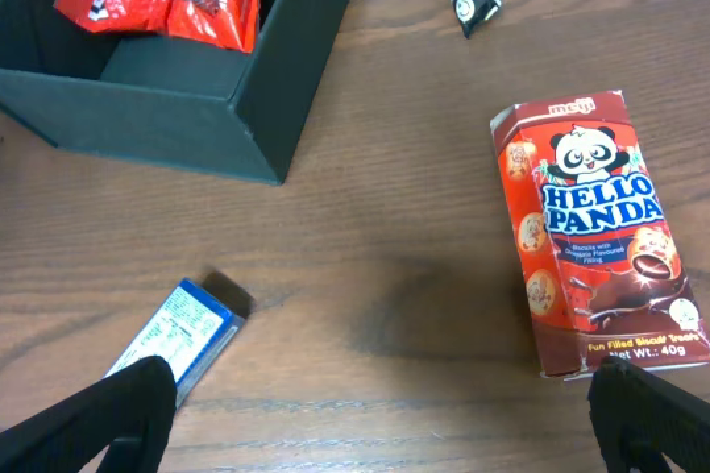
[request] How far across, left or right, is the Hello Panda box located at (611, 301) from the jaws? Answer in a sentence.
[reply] Measured left/right from the fingertips, the Hello Panda box located at (611, 301) sits 10.2 cm right.
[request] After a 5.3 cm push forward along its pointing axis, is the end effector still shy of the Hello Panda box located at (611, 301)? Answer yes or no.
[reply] yes
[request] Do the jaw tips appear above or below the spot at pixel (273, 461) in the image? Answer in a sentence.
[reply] In the image, the jaw tips are above the spot at pixel (273, 461).
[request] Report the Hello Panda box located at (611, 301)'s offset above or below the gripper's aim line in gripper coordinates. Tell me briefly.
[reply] Shift 3.4 cm down.
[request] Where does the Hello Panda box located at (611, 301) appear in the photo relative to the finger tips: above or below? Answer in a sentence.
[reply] In the photo, the Hello Panda box located at (611, 301) is above the finger tips.
